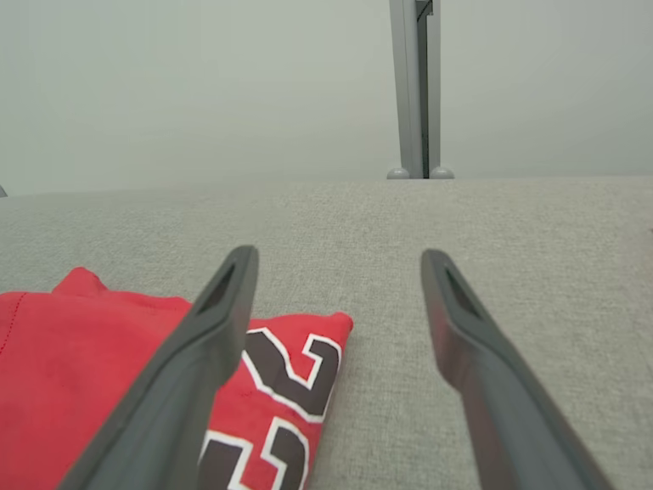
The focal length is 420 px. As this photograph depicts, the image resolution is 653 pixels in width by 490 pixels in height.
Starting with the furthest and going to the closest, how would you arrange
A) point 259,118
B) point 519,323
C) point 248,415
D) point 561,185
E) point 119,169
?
point 119,169, point 259,118, point 561,185, point 519,323, point 248,415

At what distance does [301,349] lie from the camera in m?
0.184

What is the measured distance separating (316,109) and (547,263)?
0.505 m

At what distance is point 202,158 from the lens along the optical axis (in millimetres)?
788

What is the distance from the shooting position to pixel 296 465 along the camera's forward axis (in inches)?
5.84

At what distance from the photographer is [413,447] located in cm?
16.8

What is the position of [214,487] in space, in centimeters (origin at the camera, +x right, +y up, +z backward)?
(-3.6, -7.8, -13.4)

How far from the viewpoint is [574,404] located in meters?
0.170

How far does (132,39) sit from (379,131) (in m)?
0.437

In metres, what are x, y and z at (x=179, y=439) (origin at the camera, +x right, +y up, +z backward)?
(-0.022, -0.029, -0.063)

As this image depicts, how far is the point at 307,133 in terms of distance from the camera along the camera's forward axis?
0.698 metres

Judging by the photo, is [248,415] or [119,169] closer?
[248,415]

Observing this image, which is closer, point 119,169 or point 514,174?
point 514,174

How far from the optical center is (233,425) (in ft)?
0.493

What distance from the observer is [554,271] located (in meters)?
0.240

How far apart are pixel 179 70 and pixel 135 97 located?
115 millimetres

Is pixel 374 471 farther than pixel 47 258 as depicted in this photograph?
No

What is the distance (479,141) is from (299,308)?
49.6 centimetres

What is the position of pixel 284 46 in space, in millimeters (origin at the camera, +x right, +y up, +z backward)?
(-63, 302, -626)

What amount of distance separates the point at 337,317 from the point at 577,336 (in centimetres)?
11.9

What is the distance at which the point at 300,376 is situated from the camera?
0.172 metres

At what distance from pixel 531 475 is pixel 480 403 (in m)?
0.014

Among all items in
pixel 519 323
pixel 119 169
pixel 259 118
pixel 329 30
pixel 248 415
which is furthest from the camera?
pixel 119 169
